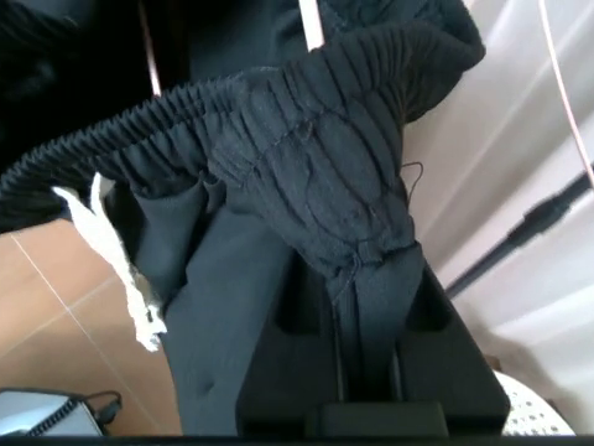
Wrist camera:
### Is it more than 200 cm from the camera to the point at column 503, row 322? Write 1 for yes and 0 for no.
0

